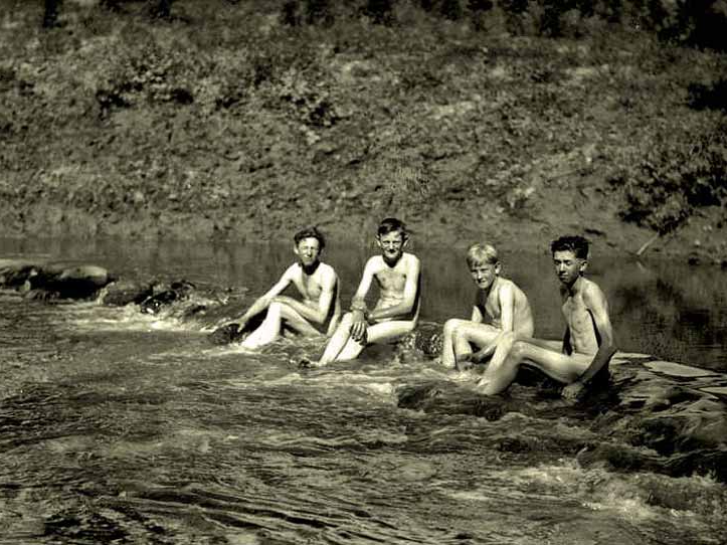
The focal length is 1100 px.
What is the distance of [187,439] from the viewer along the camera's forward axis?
783 centimetres

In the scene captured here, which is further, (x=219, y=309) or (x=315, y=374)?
(x=219, y=309)

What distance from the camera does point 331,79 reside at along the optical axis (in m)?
25.0

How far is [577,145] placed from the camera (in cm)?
2285

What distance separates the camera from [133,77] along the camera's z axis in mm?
25564

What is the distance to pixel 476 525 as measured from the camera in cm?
615

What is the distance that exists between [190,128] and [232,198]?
249 centimetres

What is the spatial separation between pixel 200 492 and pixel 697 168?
17177 mm

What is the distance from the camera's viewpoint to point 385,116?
79.3 ft

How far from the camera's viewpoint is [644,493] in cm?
659

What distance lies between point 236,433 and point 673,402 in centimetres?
325

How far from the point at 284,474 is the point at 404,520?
1.13m

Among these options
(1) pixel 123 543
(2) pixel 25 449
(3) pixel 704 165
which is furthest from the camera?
(3) pixel 704 165

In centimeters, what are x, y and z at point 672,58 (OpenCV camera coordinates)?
(721, -499, 2584)

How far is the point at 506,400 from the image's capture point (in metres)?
8.69

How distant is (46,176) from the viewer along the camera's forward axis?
23692 mm

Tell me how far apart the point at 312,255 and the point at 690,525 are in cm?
575

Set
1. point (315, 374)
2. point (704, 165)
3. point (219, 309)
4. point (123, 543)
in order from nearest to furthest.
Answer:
1. point (123, 543)
2. point (315, 374)
3. point (219, 309)
4. point (704, 165)

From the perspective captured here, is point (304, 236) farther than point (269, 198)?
No

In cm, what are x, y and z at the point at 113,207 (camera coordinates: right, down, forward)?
(-523, -136, 2300)

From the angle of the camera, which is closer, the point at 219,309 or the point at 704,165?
the point at 219,309

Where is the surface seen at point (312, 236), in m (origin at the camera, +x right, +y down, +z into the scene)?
(-0.52, -0.36, 11.14)

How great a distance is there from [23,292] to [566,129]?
12.5 metres
